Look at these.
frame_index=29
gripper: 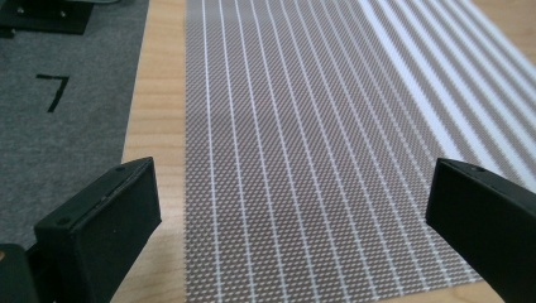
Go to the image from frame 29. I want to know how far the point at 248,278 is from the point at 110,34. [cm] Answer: 122.3 centimeters
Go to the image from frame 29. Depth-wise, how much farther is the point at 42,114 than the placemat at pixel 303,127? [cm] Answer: 66.7 centimeters
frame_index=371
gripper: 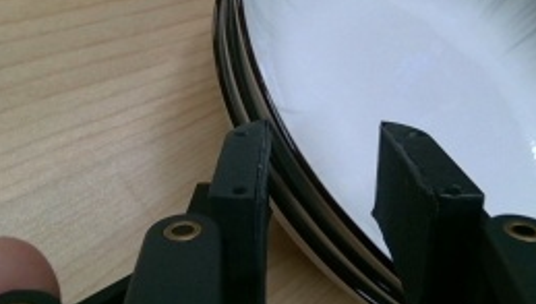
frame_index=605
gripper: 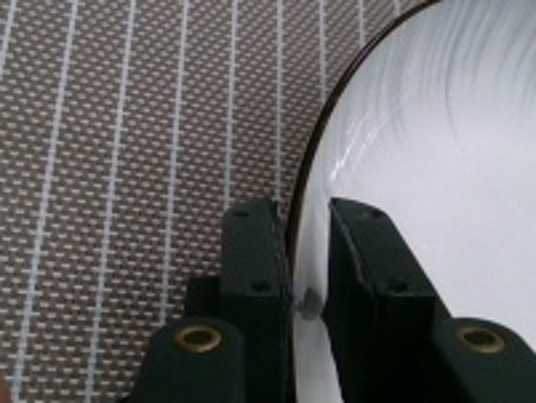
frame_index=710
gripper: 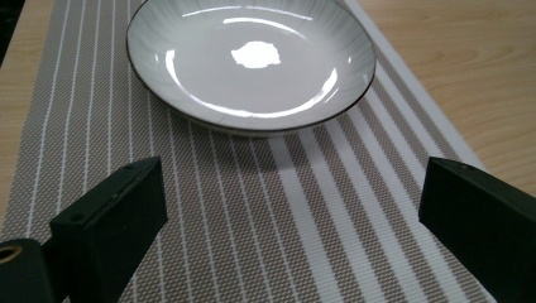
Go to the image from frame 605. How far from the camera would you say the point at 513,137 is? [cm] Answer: 16.1 centimeters
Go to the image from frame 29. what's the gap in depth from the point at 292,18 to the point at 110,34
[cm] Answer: 83.5 centimeters
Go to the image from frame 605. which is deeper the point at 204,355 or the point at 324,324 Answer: the point at 324,324
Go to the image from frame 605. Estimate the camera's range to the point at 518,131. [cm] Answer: 16.3 centimeters
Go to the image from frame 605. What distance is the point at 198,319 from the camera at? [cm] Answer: 7.3 centimeters
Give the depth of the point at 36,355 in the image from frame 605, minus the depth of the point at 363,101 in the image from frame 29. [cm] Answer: -7.4 centimeters
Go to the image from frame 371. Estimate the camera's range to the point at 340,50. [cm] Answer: 18.4 centimeters
